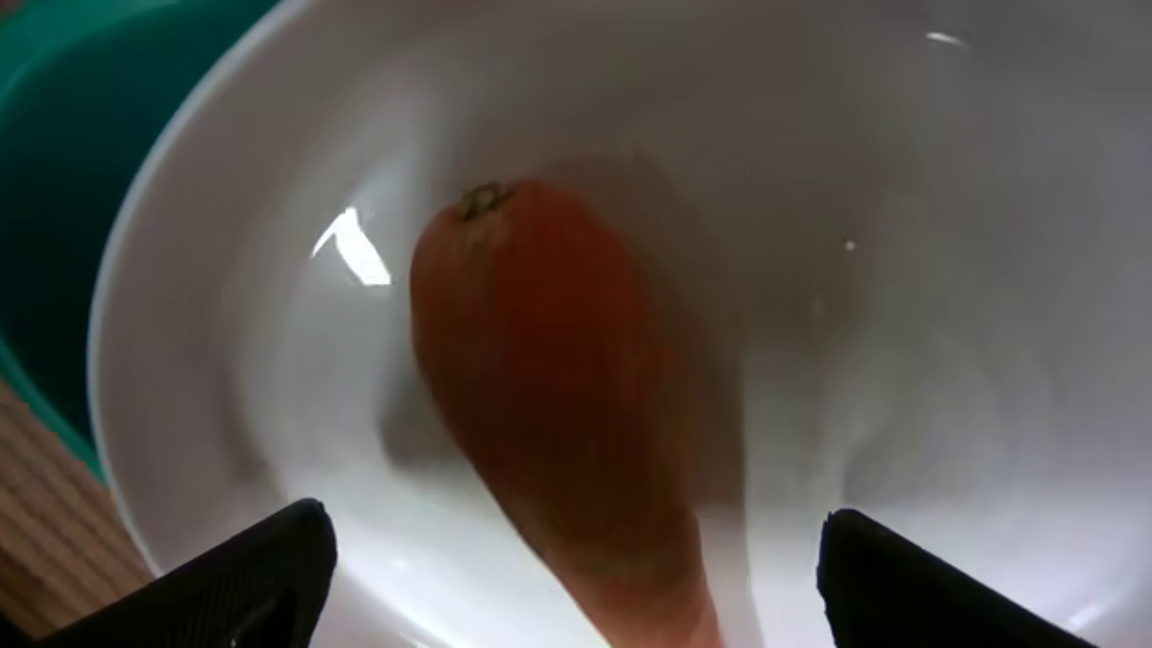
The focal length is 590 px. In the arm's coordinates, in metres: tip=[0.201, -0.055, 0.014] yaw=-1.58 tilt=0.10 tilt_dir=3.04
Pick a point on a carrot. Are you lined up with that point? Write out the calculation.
Carrot: pixel (560, 414)
Spot straight below the gripper: (572, 519)
Error right in the image ≈ -0.002 m
Error up in the image ≈ 0.020 m
Image right, in the arm's axes = (cos(yaw), sin(yaw)) = (cos(-1.58), sin(-1.58)) = (-0.009, -1.000)
Image up, in the arm's axes = (-sin(yaw), cos(yaw)) = (1.000, -0.009)
Move = error right * image right + error up * image up = -0.002 * (-0.009, -1.000) + 0.020 * (1.000, -0.009) = (0.020, 0.002) m
Goal = tip + move = (0.201, -0.055) + (0.020, 0.002) = (0.221, -0.053) m
Length of the move = sqrt(0.020^2 + 0.002^2) = 0.02010 m
Lined up (within 0.02 m)? 0.02010 >= 0.02, so no
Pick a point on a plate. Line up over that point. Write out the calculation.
Plate: pixel (936, 270)
Spot straight below the gripper: (572, 519)
Error right in the image ≈ 0.055 m
Error up in the image ≈ 0.040 m
Image right, in the arm's axes = (cos(yaw), sin(yaw)) = (cos(-1.58), sin(-1.58)) = (-0.009, -1.000)
Image up, in the arm's axes = (-sin(yaw), cos(yaw)) = (1.000, -0.009)
Move = error right * image right + error up * image up = 0.055 * (-0.009, -1.000) + 0.040 * (1.000, -0.009) = (0.040, -0.055) m
Goal = tip + move = (0.201, -0.055) + (0.040, -0.055) = (0.241, -0.110) m
Length of the move = sqrt(0.040^2 + (-0.055)^2) = 0.068 m
Lined up before moving (within 0.02 m)? 0.068 >= 0.02, so no
